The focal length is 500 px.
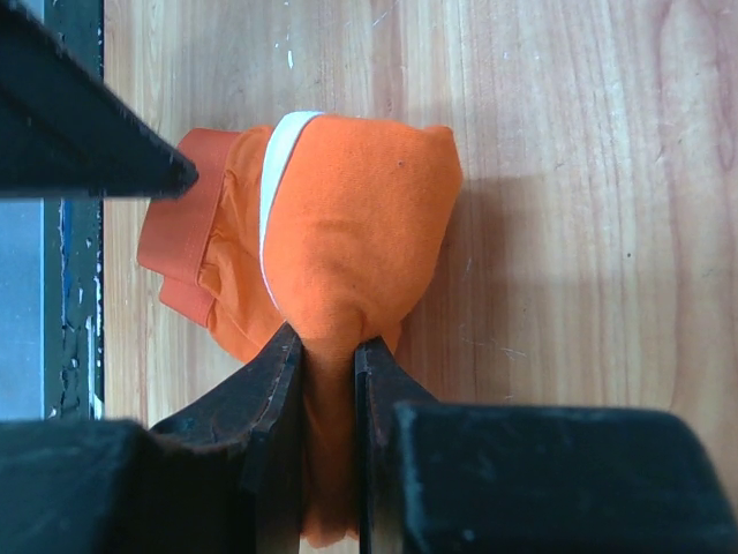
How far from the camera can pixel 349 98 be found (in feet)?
0.638

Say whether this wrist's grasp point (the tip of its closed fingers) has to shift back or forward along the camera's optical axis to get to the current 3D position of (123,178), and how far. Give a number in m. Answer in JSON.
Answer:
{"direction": "forward", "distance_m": 0.021}

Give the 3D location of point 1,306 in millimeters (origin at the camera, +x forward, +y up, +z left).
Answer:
(532, -33, 408)

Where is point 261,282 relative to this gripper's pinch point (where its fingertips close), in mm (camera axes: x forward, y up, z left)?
(51, 15, 33)

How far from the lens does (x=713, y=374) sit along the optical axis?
4.61 inches

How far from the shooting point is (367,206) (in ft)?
0.408

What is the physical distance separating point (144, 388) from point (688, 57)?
1.028 feet

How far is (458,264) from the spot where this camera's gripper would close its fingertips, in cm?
4.7

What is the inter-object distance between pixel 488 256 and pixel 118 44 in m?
0.326

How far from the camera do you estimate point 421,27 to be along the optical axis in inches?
6.77

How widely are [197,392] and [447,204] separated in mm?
195

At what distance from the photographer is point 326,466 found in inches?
4.59

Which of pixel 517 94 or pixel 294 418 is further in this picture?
pixel 517 94

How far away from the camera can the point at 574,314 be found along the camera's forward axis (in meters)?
0.138

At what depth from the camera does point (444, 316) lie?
0.543ft

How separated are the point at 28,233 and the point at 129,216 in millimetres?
222

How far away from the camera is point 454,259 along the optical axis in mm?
163

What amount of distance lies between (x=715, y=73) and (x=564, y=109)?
35mm

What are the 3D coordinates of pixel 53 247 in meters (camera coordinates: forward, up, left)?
(0.416, 0.025, 0.273)

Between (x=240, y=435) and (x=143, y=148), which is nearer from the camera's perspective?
(x=240, y=435)

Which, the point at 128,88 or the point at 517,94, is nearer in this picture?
the point at 517,94

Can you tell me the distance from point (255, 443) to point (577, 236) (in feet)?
0.352

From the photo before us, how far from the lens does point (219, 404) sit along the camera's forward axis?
0.273ft

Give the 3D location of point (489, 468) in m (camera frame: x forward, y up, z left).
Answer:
(0.032, -0.012, -0.008)

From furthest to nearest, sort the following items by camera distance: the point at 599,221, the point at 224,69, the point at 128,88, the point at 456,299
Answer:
the point at 128,88, the point at 224,69, the point at 456,299, the point at 599,221

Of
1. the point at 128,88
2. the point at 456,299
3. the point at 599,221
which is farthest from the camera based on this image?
the point at 128,88

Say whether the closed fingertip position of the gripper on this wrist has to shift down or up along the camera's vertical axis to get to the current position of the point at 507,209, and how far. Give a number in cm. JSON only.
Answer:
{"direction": "up", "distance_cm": 3.8}
